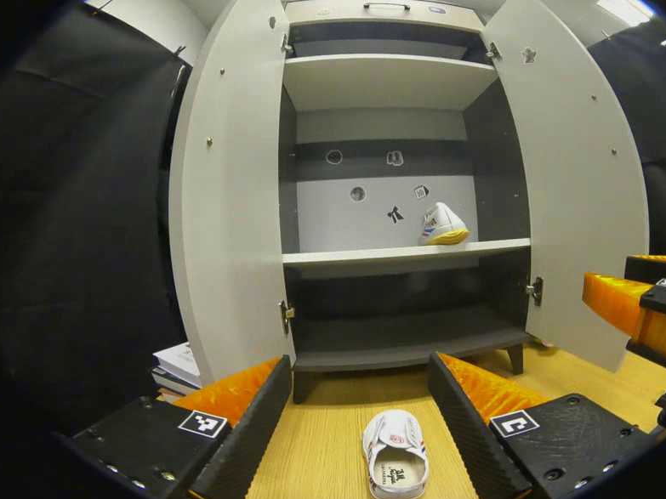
Q1. Checking: how far is the yellow sole at pixel (451, 237) from my camera right now?
A. 185.1 cm B. 38.2 cm C. 64.6 cm D. 109.4 cm
A1. B

Q2. I need to know which is nearer the camera, the white shoe cabinet at pixel (388, 85) or point (177, 283).
A. point (177, 283) B. the white shoe cabinet at pixel (388, 85)
A2. A

Q3. Between point (381, 336) and point (325, 320), which is further from where the shot was taken?
A. point (381, 336) B. point (325, 320)
A3. B

